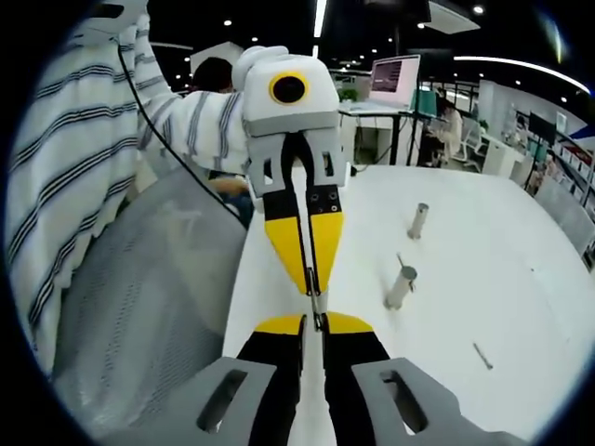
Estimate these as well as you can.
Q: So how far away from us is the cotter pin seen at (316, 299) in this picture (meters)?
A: Around 0.111 m.
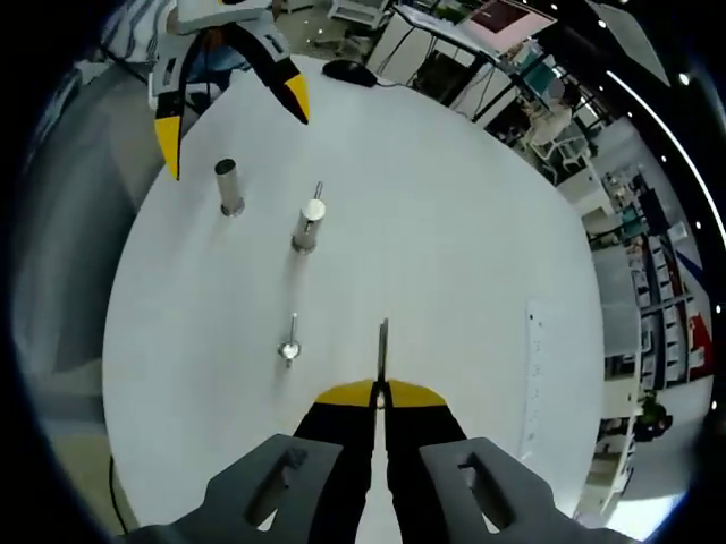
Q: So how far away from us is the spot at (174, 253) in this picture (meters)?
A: Around 0.174 m.
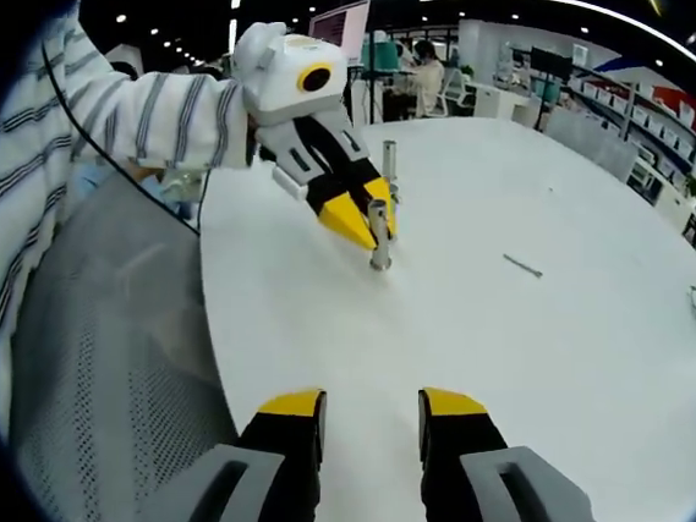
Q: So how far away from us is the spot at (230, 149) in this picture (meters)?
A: Around 0.231 m.
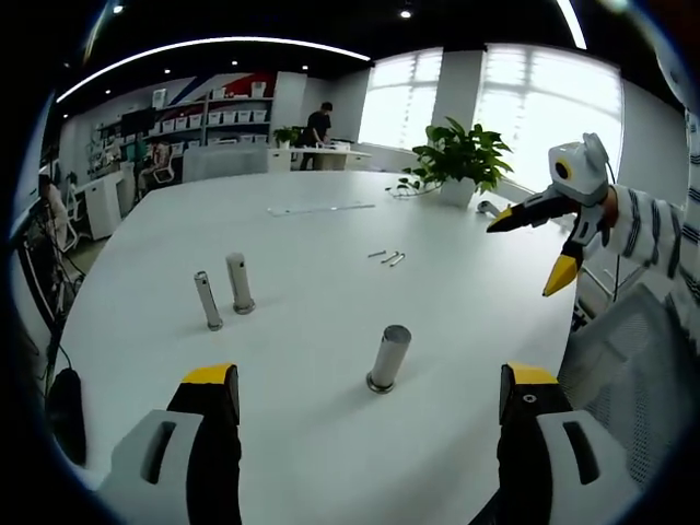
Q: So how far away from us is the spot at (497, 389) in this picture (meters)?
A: Around 0.181 m.
